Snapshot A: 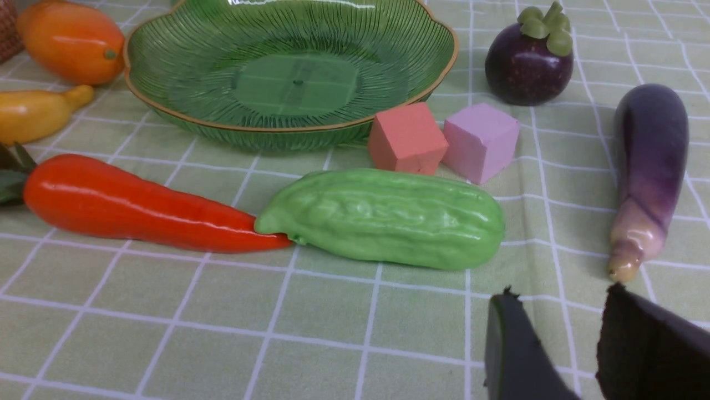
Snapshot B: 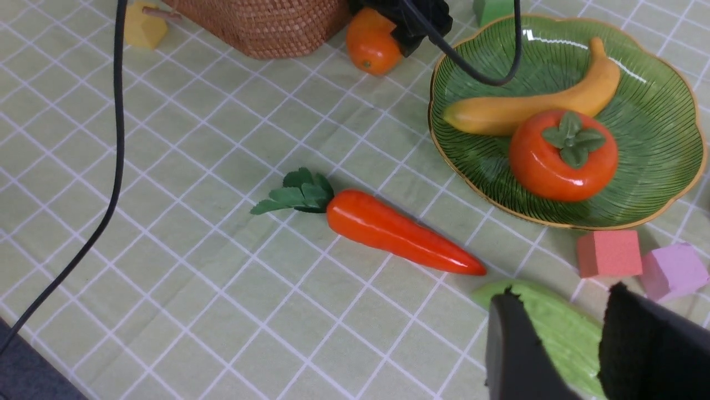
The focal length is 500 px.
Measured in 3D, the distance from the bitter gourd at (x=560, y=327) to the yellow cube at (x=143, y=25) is 50.4 cm.
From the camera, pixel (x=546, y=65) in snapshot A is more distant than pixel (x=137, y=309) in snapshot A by 10.8 cm.
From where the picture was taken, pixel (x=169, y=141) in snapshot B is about 50.6 cm away.
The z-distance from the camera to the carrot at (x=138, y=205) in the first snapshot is 27.0 cm.
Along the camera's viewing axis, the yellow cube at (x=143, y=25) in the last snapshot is 54.3 cm out.
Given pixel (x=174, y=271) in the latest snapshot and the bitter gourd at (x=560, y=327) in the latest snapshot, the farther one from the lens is pixel (x=174, y=271) in the latest snapshot.
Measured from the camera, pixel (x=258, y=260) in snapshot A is 27.9 cm away.
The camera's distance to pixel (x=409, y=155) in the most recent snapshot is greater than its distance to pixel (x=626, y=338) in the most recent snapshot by 39.0 cm.
